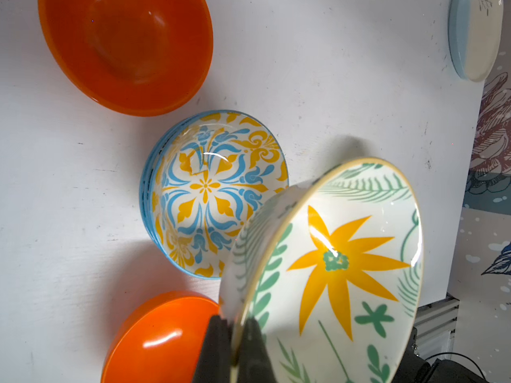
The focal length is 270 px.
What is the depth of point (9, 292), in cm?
20.8
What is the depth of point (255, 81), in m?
0.300
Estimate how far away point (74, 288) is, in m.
0.231
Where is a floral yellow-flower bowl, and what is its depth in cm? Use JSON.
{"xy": [214, 168], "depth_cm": 24.4}
